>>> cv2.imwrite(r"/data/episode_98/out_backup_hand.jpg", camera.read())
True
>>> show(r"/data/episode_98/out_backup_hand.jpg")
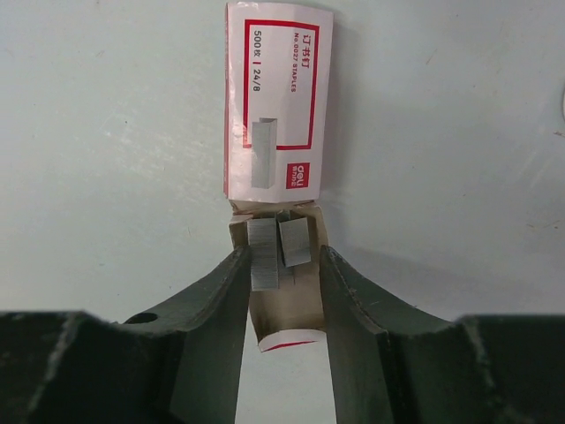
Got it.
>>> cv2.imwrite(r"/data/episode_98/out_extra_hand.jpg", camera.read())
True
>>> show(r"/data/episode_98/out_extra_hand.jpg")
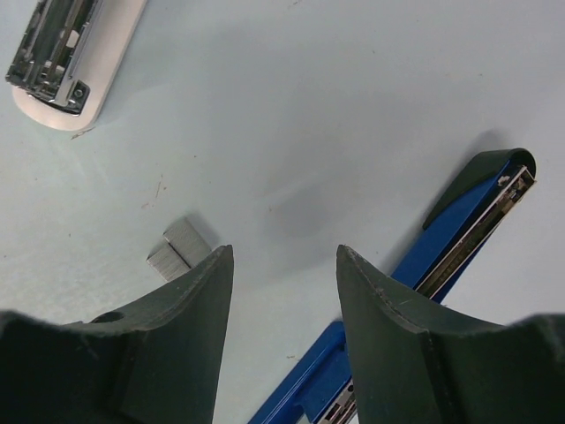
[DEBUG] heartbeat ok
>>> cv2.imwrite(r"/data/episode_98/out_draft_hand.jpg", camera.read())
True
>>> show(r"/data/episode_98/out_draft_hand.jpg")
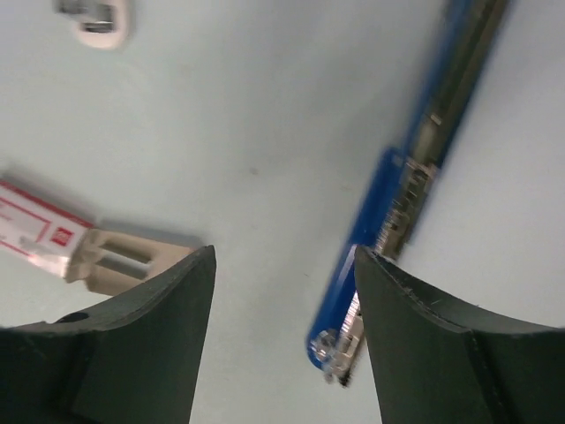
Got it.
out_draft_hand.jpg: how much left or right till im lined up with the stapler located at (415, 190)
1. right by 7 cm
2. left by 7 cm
1
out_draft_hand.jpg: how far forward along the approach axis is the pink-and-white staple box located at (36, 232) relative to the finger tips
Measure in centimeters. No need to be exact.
4 cm
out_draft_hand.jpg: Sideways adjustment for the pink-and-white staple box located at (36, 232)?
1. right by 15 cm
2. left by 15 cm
2
